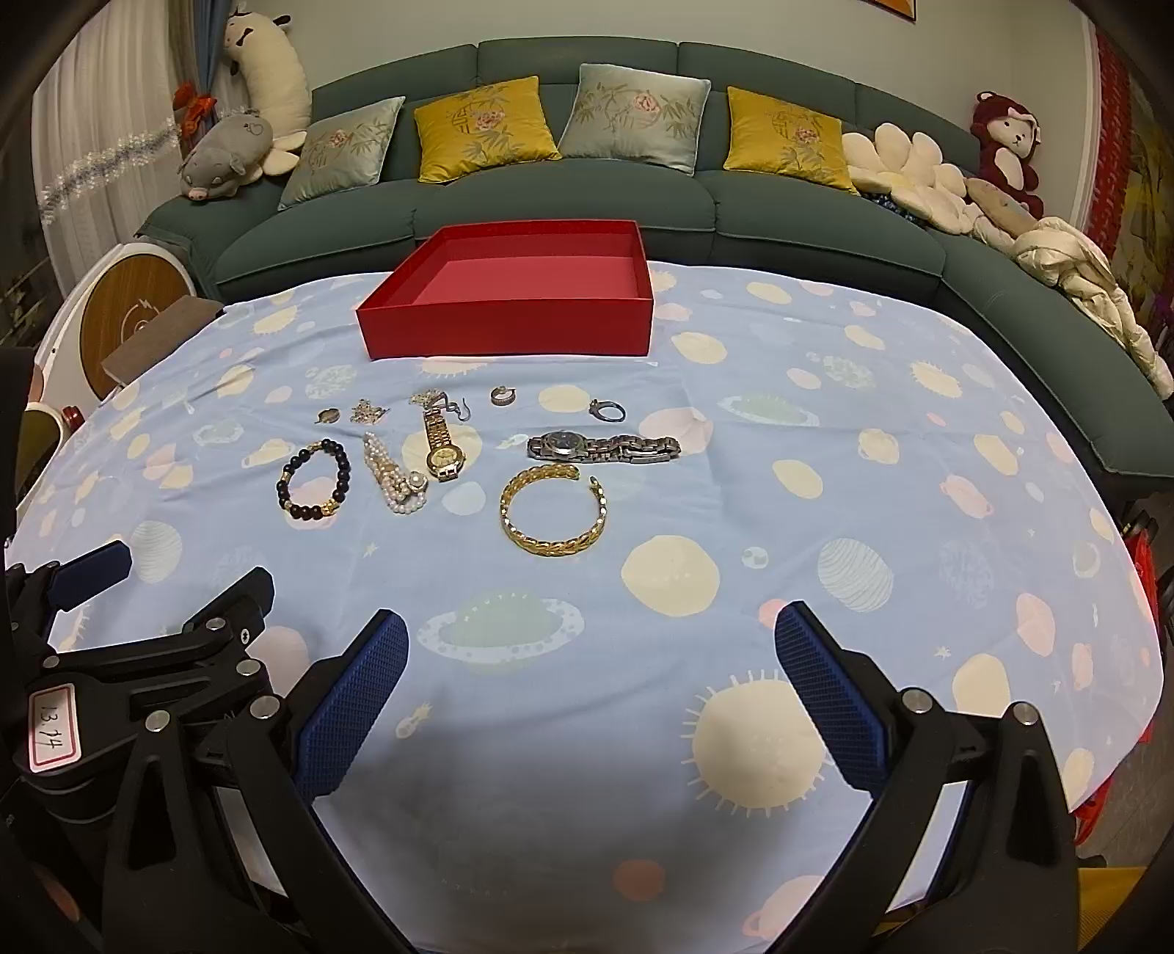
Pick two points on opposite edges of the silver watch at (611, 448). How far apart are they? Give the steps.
Physical size ≈ 9.2 cm
Edge pixels: (527, 444), (680, 453)
Size in the image = √((680 - 527)² + (453 - 444)²) = 153 px
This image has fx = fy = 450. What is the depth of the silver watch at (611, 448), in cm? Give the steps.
Depth = focal length × physical size / size in the image = 450 × 9.2 / 153 = 27.1 cm
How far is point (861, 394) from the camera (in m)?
0.32
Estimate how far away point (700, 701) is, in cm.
16.9
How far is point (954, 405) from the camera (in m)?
0.32
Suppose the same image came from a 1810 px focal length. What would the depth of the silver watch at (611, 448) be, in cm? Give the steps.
Depth = focal length × physical size / size in the image = 1810 × 9.2 / 153 = 108.8 cm
